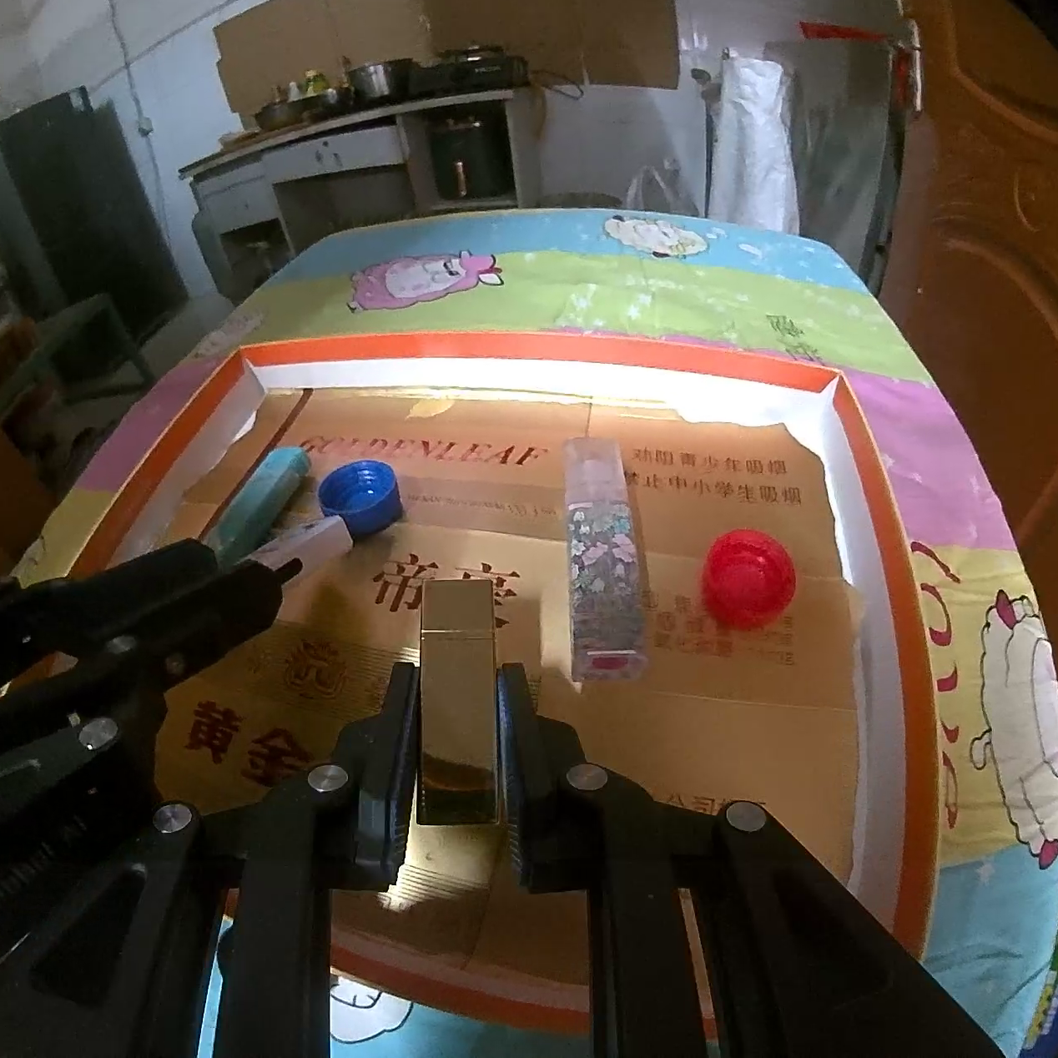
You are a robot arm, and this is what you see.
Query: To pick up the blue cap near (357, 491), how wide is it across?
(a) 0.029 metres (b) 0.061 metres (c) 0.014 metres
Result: a
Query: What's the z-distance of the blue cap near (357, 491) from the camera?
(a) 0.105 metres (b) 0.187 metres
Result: b
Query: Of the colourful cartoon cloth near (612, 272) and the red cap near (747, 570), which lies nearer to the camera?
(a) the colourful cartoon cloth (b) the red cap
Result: b
